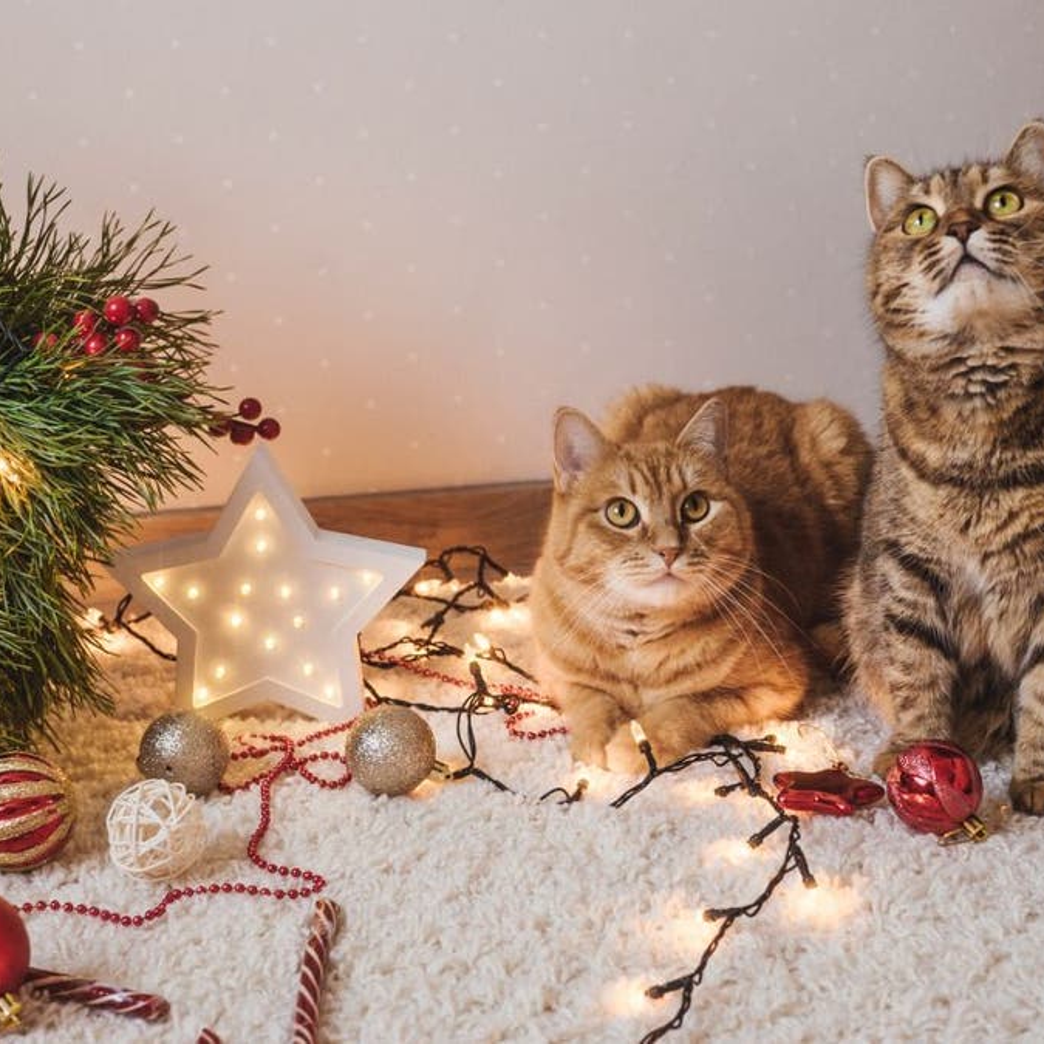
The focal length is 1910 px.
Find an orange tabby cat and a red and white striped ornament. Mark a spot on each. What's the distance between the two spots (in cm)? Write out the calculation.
Orange tabby cat: at (692, 565), depth ≈ 137.1 cm
Red and white striped ornament: at (14, 812), depth ≈ 119.4 cm
Difference across the image ≈ 46.9 cm
Depth difference = 137.1 - 119.4 = 17.7 cm
Straight-line distance = sqrt(difference across the image^2 + depth difference^2) = sqrt(46.9^2 + 17.7^2) = 50.1 cm
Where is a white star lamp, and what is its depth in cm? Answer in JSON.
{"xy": [268, 602], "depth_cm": 146.8}
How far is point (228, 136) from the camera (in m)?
1.682
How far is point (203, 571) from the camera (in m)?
1.460
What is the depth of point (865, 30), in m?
1.780
